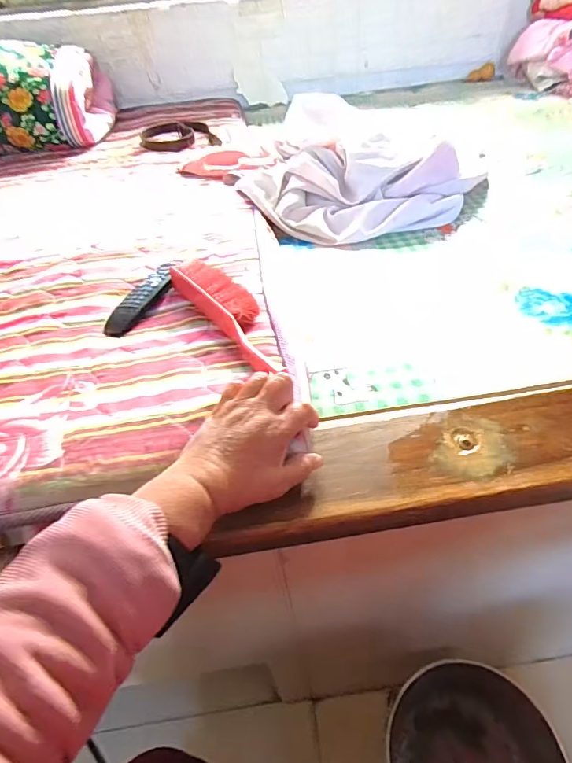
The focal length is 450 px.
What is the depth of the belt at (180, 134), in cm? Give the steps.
Edges: (140, 144), (216, 134)
True size parallel to the image plane: about 24.3 cm
Size in the image = sqrt((216 - 140)^2 + (144 - 134)^2) = 77 px
Distance from the camera = focal length * true size / size in the image = 450 * 24.3 / 77 = 142.0 cm
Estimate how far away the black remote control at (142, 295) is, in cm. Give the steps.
Edges: (103, 332), (172, 263)
True size parallel to the image plane: about 14.6 cm
Size in the image = sqrt((172 - 103)^2 + (332 - 263)^2) = 98 px
Distance from the camera = focal length * true size / size in the image = 450 * 14.6 / 98 = 67.0 cm
